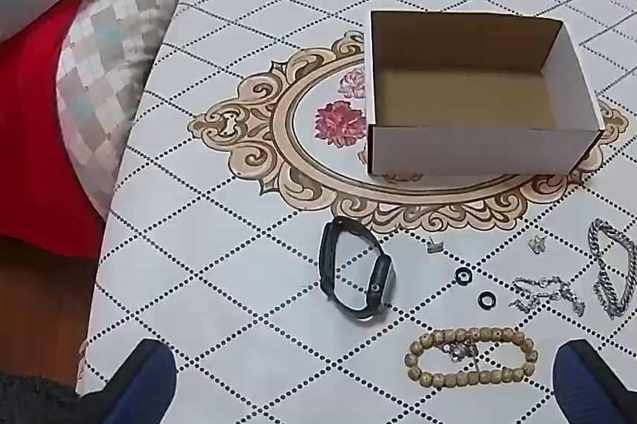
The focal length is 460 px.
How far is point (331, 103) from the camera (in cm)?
40.4
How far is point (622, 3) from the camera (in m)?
0.47
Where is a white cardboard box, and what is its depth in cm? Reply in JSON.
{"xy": [468, 93], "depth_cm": 40.6}
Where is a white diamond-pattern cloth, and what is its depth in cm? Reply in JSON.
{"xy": [297, 404], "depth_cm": 30.2}
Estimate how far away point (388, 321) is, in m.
0.33
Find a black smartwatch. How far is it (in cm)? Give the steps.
Pixel: (343, 225)
Endpoints: (348, 315), (363, 225)
Size in the image = sqrt((363 - 348)^2 + (315 - 225)^2) = 91 px
Real size ≈ 7.0 cm
Distance from the camera = focal length * real size / size in the image = 460 * 7.0 / 91 = 35.4 cm
